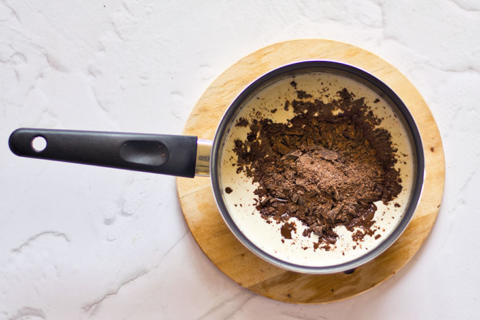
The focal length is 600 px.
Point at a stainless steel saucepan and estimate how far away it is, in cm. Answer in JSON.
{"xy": [240, 185], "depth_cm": 49.5}
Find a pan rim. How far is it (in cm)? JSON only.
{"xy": [373, 85], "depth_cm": 48.4}
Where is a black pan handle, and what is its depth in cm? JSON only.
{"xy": [110, 149], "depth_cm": 45.1}
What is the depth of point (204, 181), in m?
0.498
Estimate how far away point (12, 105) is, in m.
0.543
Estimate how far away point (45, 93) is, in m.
0.543
